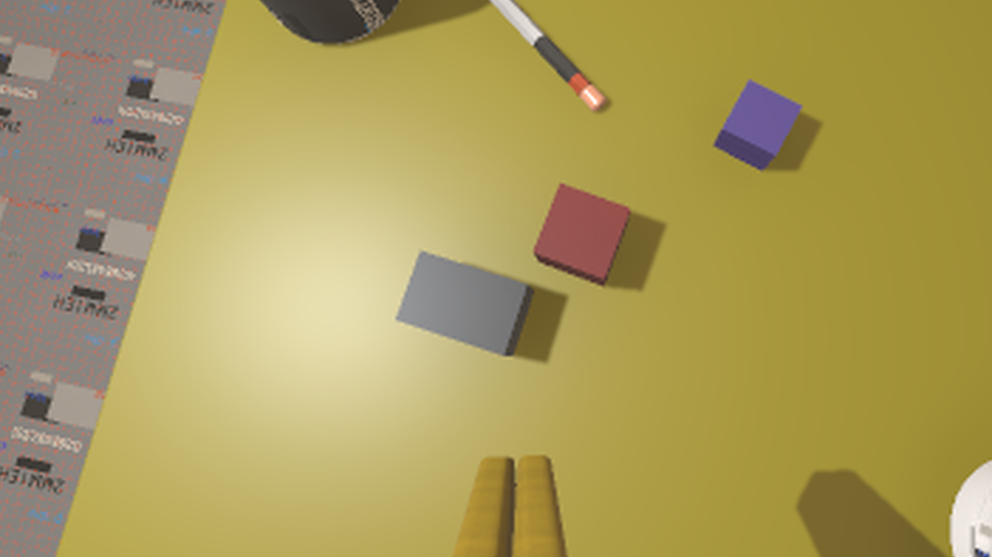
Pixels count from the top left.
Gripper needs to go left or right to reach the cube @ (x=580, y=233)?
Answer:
right
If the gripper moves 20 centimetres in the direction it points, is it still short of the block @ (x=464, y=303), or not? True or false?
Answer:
false
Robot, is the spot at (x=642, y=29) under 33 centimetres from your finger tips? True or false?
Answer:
true
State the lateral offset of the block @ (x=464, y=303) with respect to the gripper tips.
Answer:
left by 2.7 centimetres
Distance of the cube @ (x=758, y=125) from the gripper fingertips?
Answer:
19.6 centimetres
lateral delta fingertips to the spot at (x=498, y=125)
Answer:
left by 1.7 centimetres
